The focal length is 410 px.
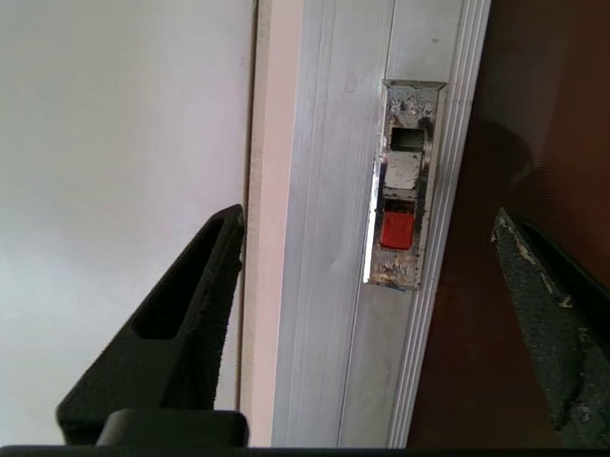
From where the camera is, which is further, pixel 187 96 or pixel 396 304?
pixel 187 96

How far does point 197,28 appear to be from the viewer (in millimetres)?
416

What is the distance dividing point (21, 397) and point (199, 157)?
477 millimetres

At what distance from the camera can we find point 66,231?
21.13 inches

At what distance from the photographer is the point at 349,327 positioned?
19.5cm

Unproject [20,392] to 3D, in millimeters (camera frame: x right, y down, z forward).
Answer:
(-408, 238, 635)

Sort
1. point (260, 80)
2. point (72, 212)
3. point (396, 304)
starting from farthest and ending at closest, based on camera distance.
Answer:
point (72, 212) → point (260, 80) → point (396, 304)

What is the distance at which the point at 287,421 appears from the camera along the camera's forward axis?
0.718ft

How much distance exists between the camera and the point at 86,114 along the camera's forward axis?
48.6 centimetres

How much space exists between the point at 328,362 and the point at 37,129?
48.3 centimetres

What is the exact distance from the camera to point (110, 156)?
48.9cm

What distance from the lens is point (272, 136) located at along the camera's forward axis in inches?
16.03

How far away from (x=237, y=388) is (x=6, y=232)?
1.184 ft

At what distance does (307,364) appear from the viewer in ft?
0.678

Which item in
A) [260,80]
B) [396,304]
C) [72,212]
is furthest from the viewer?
[72,212]

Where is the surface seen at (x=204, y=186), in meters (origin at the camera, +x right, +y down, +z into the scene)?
(-0.105, -0.044, 0.456)

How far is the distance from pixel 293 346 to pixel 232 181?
26.8cm

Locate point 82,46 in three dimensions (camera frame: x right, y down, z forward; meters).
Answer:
(-0.235, -0.195, 0.466)

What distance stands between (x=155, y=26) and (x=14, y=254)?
35.9cm

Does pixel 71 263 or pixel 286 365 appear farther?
pixel 71 263

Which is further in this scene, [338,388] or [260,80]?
[260,80]

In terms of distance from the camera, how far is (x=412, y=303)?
18.2cm

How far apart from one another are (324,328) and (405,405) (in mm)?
54
